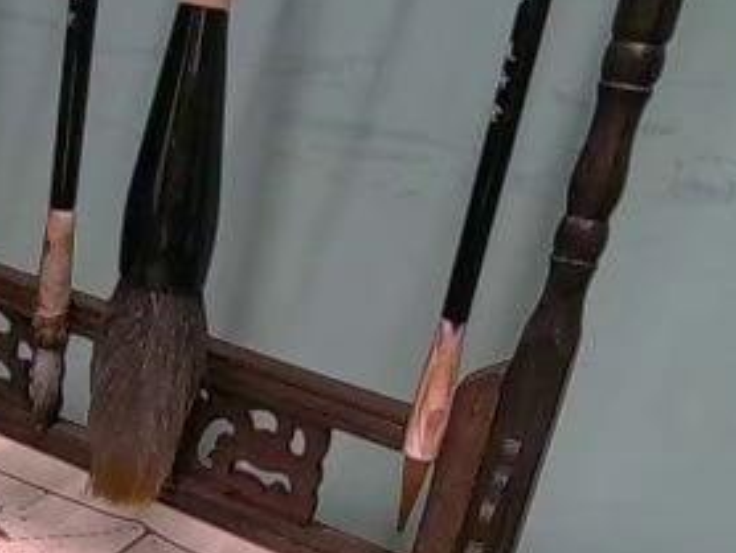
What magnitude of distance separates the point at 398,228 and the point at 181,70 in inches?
5.78

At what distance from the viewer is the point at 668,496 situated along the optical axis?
1.268 ft

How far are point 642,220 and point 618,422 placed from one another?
0.236 ft

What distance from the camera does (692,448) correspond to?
0.382 meters

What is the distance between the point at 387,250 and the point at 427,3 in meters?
0.087

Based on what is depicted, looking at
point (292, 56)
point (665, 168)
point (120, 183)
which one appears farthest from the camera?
point (120, 183)

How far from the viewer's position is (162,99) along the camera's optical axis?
0.890 feet

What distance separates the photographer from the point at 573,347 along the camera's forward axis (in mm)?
266

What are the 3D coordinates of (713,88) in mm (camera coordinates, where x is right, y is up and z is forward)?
(108, 58, 361)

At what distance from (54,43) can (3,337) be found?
0.484 ft

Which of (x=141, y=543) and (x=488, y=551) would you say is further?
(x=141, y=543)

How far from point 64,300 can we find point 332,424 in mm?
90

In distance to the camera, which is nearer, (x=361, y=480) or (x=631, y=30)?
(x=631, y=30)

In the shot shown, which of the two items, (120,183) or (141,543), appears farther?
(120,183)

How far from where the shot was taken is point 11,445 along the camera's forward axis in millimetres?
431

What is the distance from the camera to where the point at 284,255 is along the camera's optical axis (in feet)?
1.357

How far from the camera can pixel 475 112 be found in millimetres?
384

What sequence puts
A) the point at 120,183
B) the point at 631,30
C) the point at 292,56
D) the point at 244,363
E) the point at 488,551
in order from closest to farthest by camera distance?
the point at 631,30 → the point at 488,551 → the point at 244,363 → the point at 292,56 → the point at 120,183

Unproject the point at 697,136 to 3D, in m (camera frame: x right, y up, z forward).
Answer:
(0.105, 0.044, 0.365)

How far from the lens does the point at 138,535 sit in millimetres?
386

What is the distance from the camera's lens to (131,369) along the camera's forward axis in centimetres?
27.8

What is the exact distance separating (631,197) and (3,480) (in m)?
0.260

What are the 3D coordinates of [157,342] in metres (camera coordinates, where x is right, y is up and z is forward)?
(-0.057, -0.018, 0.277)
